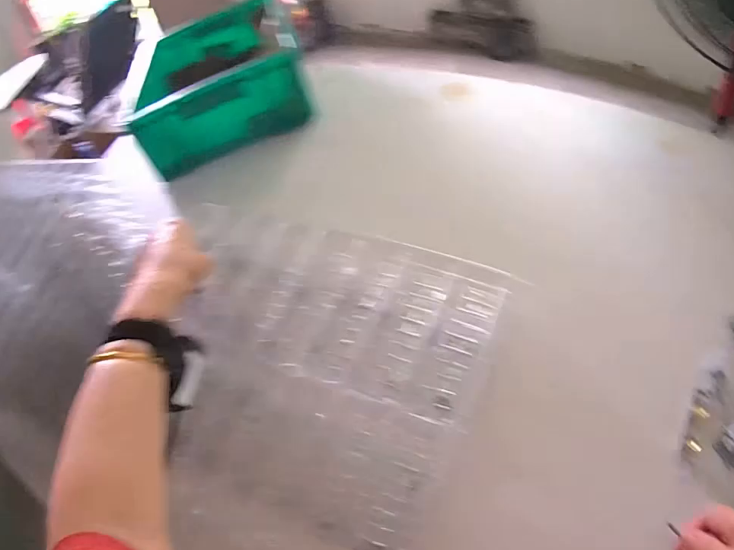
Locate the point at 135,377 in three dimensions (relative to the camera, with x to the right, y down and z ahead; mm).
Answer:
(-175, 70, 316)

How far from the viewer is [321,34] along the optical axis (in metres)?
2.528

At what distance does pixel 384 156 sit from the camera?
71.0 centimetres

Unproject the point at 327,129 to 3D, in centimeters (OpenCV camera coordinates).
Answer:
(-6.6, -23.7, 73.5)

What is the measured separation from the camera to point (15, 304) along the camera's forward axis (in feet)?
1.368

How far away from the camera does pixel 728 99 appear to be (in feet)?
2.524

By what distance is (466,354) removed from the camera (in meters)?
0.438

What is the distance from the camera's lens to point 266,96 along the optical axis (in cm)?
68.1

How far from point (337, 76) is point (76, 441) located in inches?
27.98

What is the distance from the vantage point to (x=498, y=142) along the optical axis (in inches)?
27.19

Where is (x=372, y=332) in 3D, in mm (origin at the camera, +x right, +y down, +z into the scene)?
(6, 58, 468)

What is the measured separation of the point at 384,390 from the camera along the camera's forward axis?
432mm

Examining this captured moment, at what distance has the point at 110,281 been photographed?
20.32 inches
